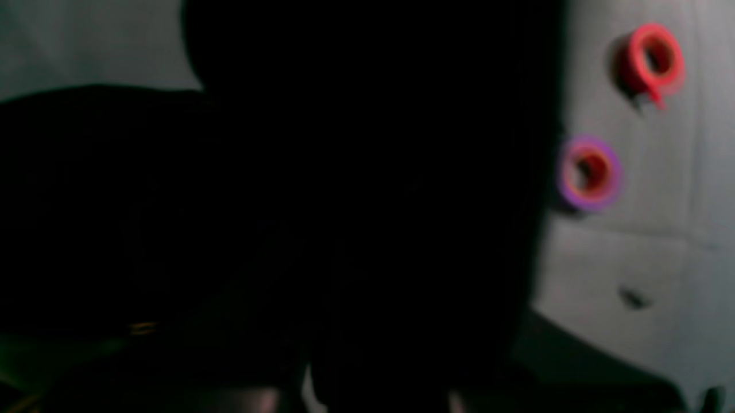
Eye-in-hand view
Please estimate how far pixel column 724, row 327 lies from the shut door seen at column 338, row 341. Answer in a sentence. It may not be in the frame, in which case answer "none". none
Camera distance of the red tape roll seen at column 654, row 57? Answer in a sentence. It may not be in the frame, in which case answer "none". As far as I can tell, the red tape roll seen at column 654, row 57 is 25.0 cm from the camera.
What's the spatial distance between pixel column 616, row 129 and pixel column 553, row 205? Answer in a sentence. The distance separating pixel column 616, row 129 and pixel column 553, row 205 is roughly 8.5 cm.
I'd like to know the distance between pixel column 630, row 107 and pixel column 646, row 263. Answer in a sentence. The Euclidean distance from pixel column 630, row 107 to pixel column 646, row 263 measures 12.7 cm.
